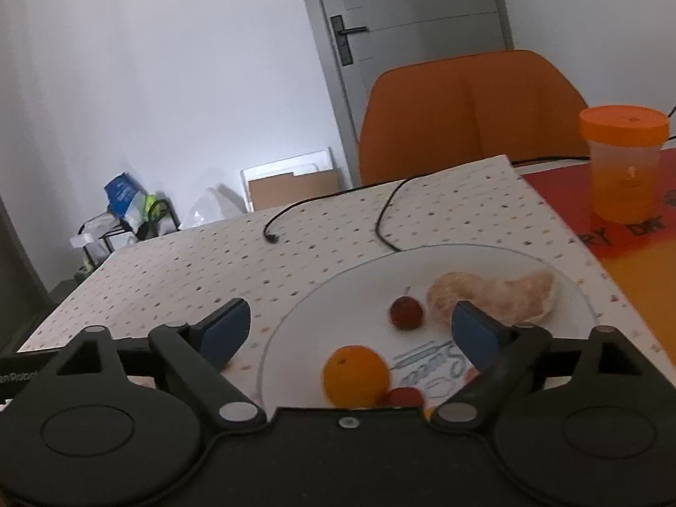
Prompt: For reaching the red fruit @ (405, 396), does the white plate @ (318, 310) go up or down in the picture?
Response: Down.

Prompt: On the image's horizontal axis, does the dark red cherry fall left or right of the orange-lidded jar?
Response: Left.

Prompt: which direction does the orange-lidded jar need to be dragged to reach the white plate @ (318, 310), right or left?
Response: Left.

